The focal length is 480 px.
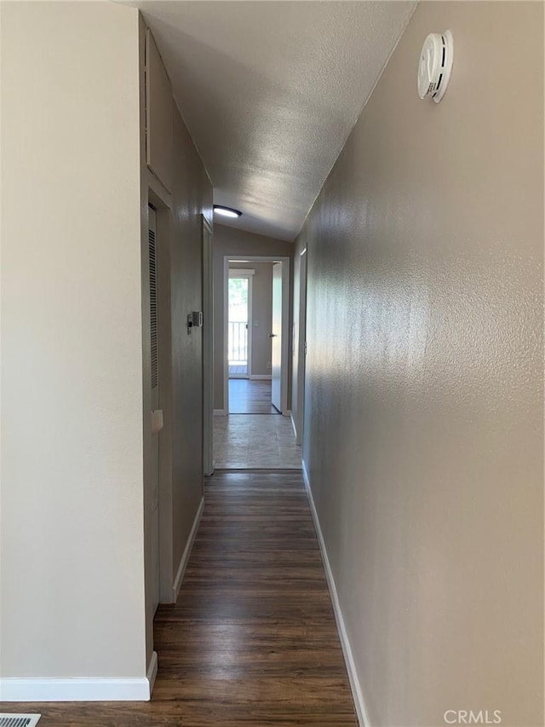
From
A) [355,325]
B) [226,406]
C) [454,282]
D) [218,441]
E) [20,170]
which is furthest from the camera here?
[226,406]

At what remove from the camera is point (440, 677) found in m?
0.96

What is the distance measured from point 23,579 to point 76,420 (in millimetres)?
615

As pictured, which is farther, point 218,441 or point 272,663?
point 218,441

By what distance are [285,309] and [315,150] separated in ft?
11.9

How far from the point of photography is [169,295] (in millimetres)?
2104

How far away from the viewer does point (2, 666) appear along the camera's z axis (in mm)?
1753

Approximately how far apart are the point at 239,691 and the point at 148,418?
1.09 meters

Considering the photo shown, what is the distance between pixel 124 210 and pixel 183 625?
181cm

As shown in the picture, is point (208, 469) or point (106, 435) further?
point (208, 469)

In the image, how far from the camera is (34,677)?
1.75 meters

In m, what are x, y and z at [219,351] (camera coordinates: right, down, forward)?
(-0.71, -0.16, 6.44)

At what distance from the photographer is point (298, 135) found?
7.61ft

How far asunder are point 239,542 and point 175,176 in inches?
83.3

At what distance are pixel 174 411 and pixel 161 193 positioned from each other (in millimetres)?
973

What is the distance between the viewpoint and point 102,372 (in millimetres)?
1651

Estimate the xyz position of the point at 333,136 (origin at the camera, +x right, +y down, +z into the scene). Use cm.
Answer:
(28, -105, 223)

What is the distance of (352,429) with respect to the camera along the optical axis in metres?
1.94

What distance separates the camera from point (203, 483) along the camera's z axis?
346 cm

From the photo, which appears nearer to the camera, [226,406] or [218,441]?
[218,441]

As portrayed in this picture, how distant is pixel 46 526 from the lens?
1701 mm

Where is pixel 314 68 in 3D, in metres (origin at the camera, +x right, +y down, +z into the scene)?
(0.14, -1.01, 1.65)

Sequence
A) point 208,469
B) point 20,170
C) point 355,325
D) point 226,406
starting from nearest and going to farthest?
point 20,170 < point 355,325 < point 208,469 < point 226,406
